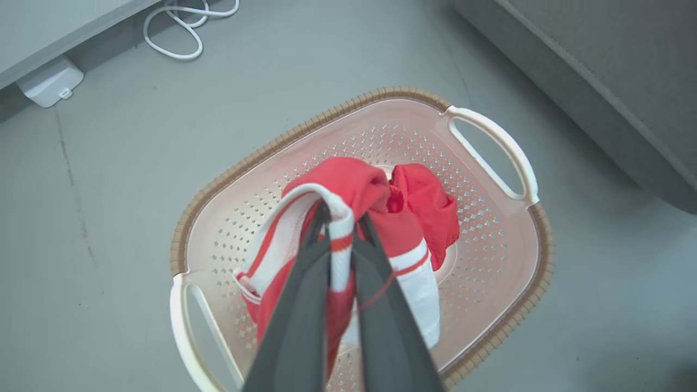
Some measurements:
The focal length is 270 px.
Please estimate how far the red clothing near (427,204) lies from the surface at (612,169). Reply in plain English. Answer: 341 millimetres or so.
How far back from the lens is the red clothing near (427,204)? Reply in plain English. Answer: Estimated at 273 millimetres.
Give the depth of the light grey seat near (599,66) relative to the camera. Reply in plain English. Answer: That's 281 millimetres.
